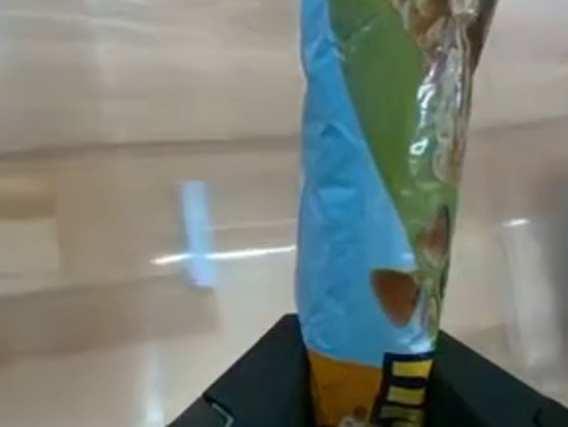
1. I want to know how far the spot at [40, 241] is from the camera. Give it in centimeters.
21.4 centimeters
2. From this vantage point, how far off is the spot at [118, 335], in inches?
8.6 inches
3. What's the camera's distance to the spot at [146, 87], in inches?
9.6 inches
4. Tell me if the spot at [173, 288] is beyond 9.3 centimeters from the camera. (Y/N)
Y
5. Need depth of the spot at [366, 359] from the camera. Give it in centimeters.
8.2 centimeters
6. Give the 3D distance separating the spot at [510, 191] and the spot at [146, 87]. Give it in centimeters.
18.3 centimeters
